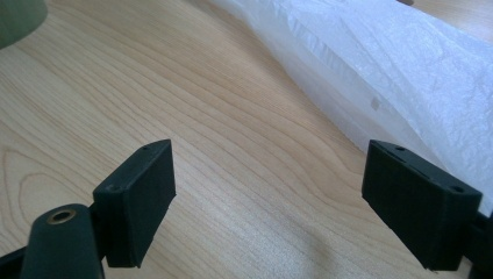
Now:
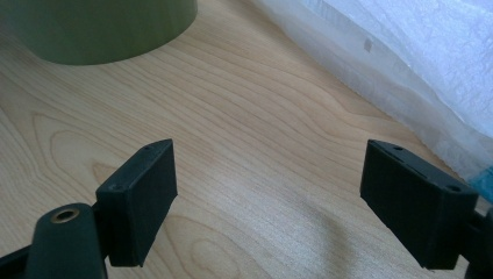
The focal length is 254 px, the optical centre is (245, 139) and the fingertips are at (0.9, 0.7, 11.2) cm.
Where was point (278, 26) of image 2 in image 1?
[279, 63]
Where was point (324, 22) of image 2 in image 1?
[330, 71]
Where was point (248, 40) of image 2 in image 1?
[247, 76]
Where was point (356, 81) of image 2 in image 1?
[358, 135]
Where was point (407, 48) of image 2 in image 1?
[412, 101]
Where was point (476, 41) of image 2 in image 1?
[480, 96]
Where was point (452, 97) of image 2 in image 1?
[459, 161]
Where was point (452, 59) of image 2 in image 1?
[457, 115]
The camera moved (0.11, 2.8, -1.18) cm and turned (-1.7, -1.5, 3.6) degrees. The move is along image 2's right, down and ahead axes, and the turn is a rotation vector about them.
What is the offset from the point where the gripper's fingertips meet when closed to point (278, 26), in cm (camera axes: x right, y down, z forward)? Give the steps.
Match in image 1: (279, 63)
Lens distortion: small
Corrected for the turn = (279, 63) rotated by (1.7, 1.5, -3.6) degrees = (281, 52)
Parallax in y = 52 − 26 = 26 px
Pixels from centre = 52 − 139 = -87 px
Depth = (focal length × move down − pixels from centre × move ahead) / parallax = (254 × 2.8 − (-87) × (-1.18)) / 26 = (711.2 − 102.66) / 26 = 608.54 / 26 = 23.4 cm
Right of the camera = (x − centre x) × depth / focal length = (278 − 245) × 23.4 / 254 = 3.0 cm
Down from the camera = (y − centre y) × depth / focal length = (26 − 139) × 23.4 / 254 = -10.4 cm
From the fingertips = (right, down, depth) − fingertips = (3.0, -10.4, 23.4) − (0.9, 0.7, 11.2) = (2.1, -11.1, 12.2) cm
Between the fingers? no
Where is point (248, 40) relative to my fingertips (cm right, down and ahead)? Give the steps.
Match in image 1: (247, 76)
Lens distortion: small
Corrected for the turn = (247, 76) rotated by (1.7, 1.5, -3.6) degrees = (249, 68)
Parallax in y = 68 − 40 = 28 px
Pixels from centre = 68 − 139 = -71 px
Depth = (focal length × move down − pixels from centre × move ahead) / parallax = (254 × 2.8 − (-71) × (-1.18)) / 28 = (711.2 − 83.78) / 28 = 627.42 / 28 = 22.4 cm
Right of the camera = (x − centre x) × depth / focal length = (248 − 245) × 22.4 / 254 = 0.3 cm
Down from the camera = (y − centre y) × depth / focal length = (40 − 139) × 22.4 / 254 = -8.7 cm
From the fingertips = (right, down, depth) − fingertips = (0.3, -8.7, 22.4) − (0.9, 0.7, 11.2) = (-0.6, -9.4, 11.2) cm
Between the fingers? no
